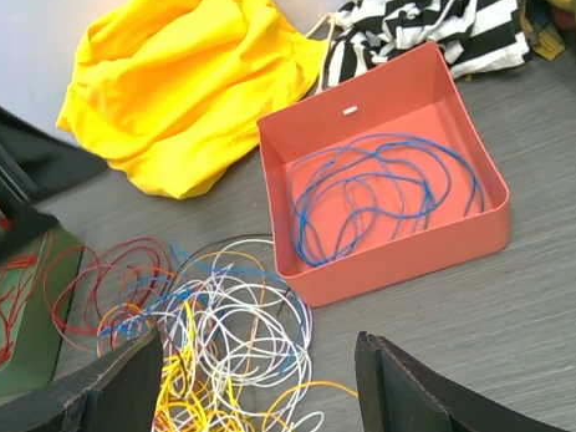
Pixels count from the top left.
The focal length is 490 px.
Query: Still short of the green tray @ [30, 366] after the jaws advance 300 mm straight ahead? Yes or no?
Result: no
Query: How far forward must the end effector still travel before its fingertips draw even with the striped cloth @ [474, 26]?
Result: Roughly 39.1 cm.
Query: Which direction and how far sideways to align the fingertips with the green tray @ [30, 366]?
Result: Roughly 25.0 cm left.
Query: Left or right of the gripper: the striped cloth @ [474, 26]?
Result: Right, that's it.
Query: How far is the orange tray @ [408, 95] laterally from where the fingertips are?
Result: Should be 14.0 cm right.
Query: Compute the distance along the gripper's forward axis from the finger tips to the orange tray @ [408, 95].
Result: Looks like 37.5 cm.
